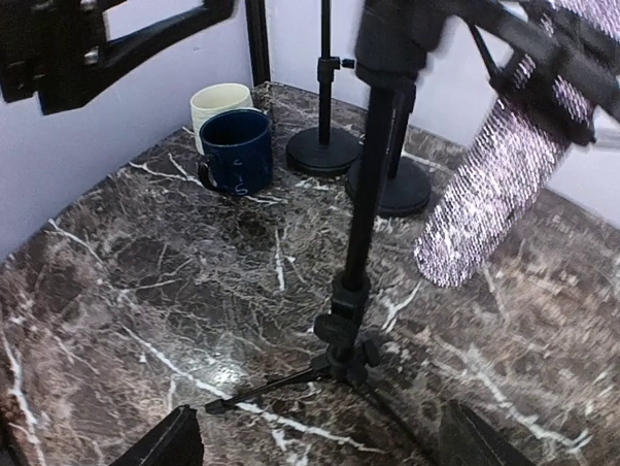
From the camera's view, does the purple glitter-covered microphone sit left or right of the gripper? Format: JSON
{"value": "right"}

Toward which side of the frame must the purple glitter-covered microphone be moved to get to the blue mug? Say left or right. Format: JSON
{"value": "left"}

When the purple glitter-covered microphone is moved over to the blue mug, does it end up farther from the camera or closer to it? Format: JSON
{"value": "farther"}

